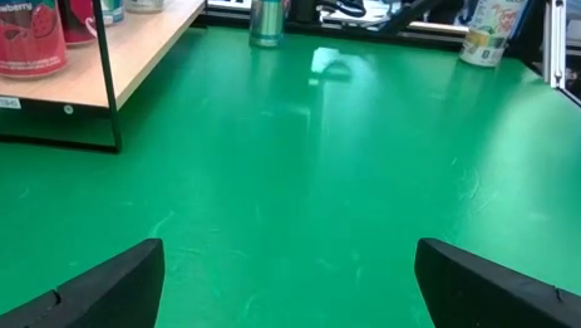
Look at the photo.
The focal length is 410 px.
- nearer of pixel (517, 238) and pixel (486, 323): pixel (486, 323)
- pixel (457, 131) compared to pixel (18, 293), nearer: pixel (18, 293)
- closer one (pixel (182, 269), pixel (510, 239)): pixel (182, 269)
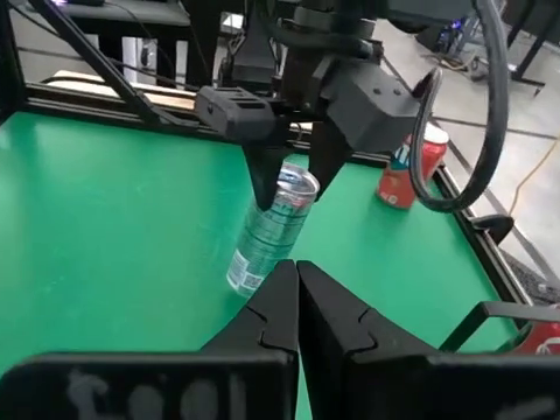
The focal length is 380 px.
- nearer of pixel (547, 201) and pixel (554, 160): pixel (547, 201)
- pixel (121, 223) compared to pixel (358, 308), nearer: pixel (358, 308)
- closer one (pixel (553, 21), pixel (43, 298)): pixel (43, 298)
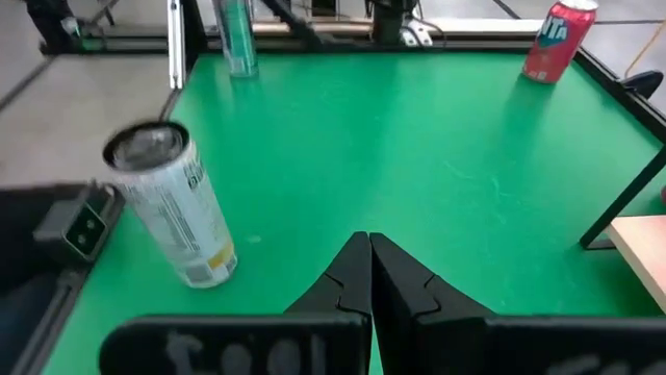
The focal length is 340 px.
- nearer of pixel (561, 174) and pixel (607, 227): pixel (607, 227)
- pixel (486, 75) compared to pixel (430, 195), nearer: pixel (430, 195)
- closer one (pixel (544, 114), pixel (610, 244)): pixel (610, 244)
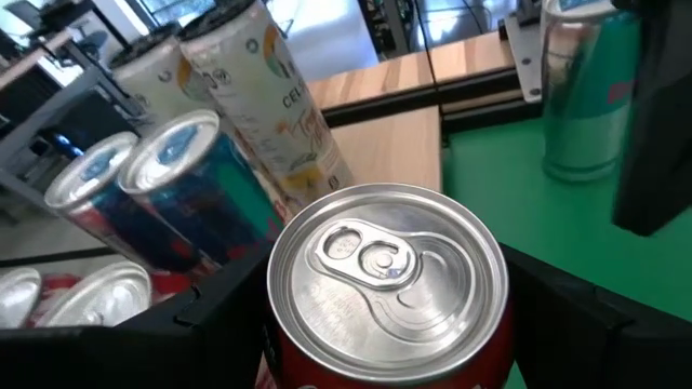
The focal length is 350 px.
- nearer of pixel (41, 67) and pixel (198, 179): pixel (198, 179)
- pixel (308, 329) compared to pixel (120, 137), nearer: pixel (308, 329)
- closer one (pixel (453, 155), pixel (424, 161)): pixel (424, 161)
